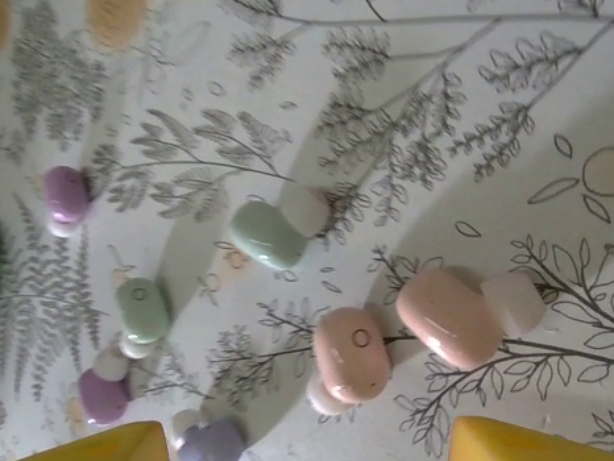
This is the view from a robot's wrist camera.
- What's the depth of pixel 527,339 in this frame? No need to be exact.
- 10 cm or so.
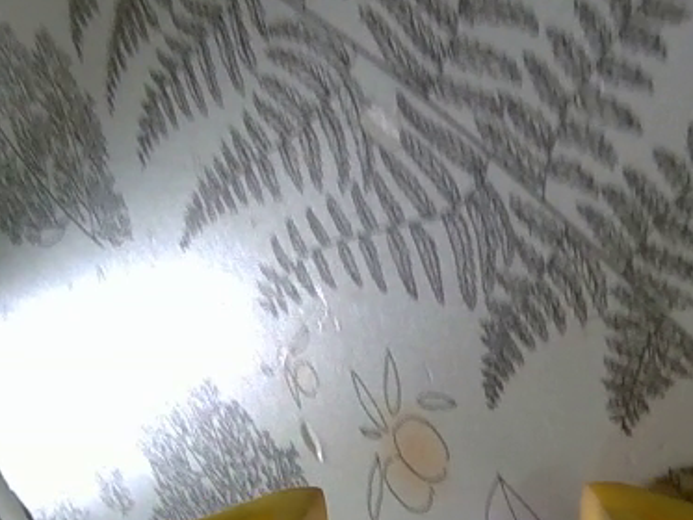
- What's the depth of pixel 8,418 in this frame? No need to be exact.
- 22 cm or so.
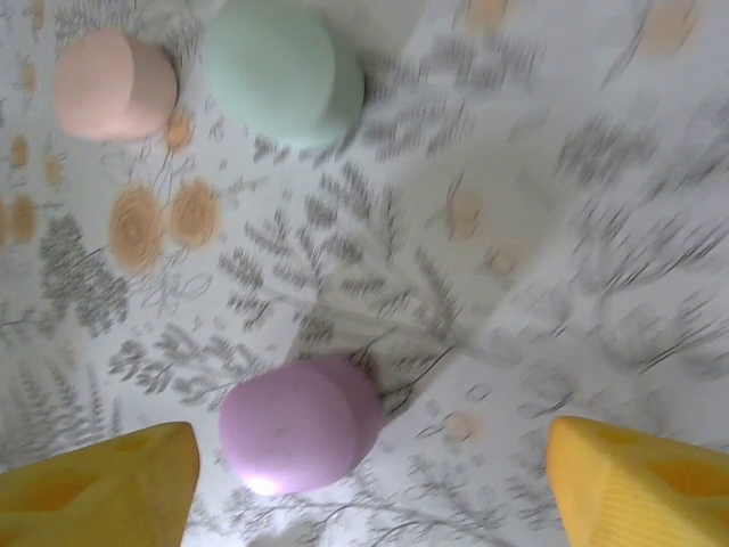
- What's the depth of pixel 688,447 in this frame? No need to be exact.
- 7 cm or so.
